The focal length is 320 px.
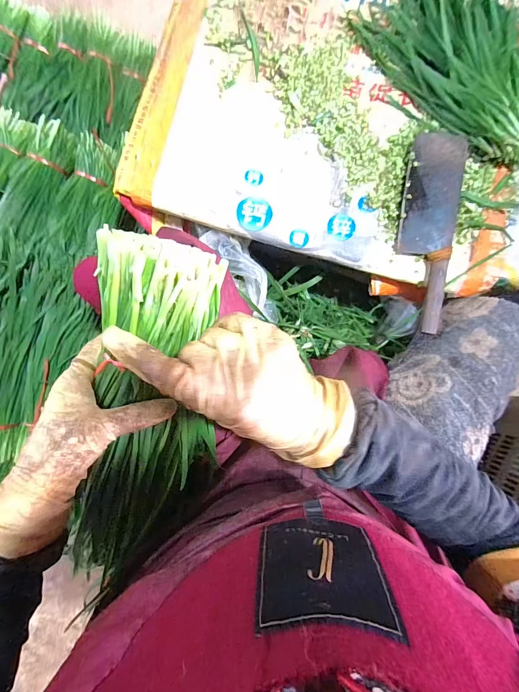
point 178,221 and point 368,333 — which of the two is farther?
point 368,333

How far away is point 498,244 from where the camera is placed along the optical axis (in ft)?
1.556

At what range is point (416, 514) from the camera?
10.07 inches

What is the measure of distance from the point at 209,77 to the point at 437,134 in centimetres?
36.6

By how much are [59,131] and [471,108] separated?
0.791 m

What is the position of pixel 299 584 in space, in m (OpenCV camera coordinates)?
(0.019, 0.113, 0.151)

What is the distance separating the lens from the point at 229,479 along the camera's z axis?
33.5 centimetres

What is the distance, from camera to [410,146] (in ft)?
1.578

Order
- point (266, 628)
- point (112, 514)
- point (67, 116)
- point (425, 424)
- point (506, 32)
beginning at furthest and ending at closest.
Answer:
point (67, 116)
point (506, 32)
point (425, 424)
point (112, 514)
point (266, 628)

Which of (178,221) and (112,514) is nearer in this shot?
(112,514)

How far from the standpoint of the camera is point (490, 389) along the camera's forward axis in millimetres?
427

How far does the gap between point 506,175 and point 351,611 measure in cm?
61.1

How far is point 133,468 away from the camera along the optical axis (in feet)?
0.964

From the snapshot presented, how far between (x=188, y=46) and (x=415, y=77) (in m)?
0.363

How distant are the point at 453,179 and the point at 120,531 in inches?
24.59

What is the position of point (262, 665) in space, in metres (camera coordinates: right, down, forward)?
(0.001, 0.125, 0.125)

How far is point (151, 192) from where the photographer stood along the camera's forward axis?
1.605 ft

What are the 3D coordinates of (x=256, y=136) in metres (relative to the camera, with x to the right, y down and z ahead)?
(-0.006, -0.332, 0.503)

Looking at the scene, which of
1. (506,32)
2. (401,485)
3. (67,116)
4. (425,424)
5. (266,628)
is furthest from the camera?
(67,116)

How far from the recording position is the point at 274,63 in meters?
0.508

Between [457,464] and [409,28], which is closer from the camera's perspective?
[457,464]

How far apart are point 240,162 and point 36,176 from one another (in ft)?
1.649

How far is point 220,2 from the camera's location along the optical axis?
0.518 metres
